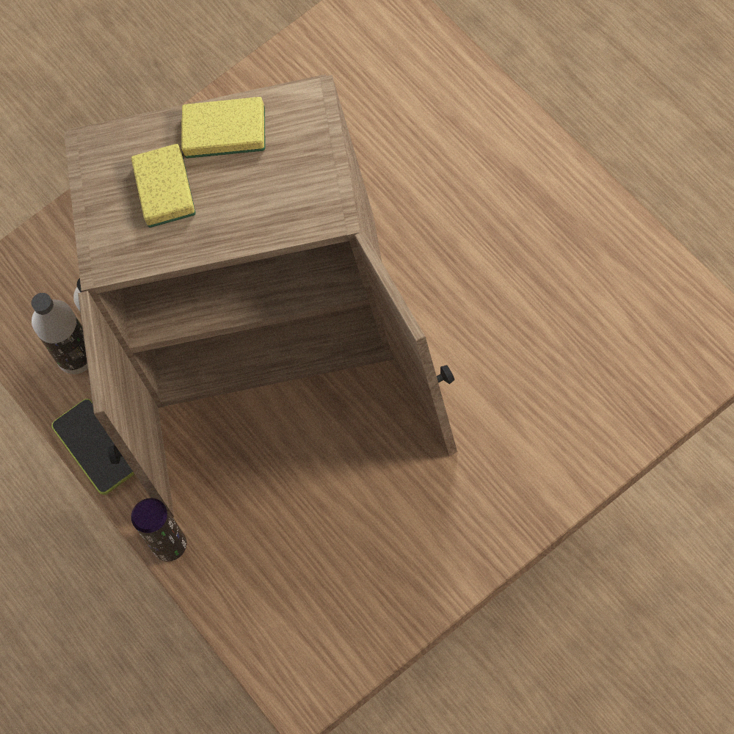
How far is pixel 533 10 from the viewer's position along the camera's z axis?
4457mm

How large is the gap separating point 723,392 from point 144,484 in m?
0.857

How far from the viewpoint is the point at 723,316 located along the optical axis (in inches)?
121.31

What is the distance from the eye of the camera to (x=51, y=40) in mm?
4606

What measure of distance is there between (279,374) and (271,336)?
66 mm

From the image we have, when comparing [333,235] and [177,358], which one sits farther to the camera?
[177,358]

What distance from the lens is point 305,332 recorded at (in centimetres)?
315.0

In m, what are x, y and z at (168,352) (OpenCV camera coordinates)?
(-0.305, -0.022, 3.170)

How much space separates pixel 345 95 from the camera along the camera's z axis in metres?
3.335

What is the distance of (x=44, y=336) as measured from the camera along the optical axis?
307.8 centimetres

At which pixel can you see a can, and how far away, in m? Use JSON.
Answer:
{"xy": [158, 529], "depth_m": 2.931}

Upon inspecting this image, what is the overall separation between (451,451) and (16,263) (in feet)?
2.581

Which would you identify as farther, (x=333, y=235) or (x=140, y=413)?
(x=140, y=413)

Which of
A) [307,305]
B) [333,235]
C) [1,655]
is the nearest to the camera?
[333,235]

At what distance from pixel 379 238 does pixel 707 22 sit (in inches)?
57.50

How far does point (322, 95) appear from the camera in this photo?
9.367 feet

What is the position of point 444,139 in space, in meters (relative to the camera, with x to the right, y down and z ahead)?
(0.123, -0.362, 3.275)

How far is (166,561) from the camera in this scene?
3043mm
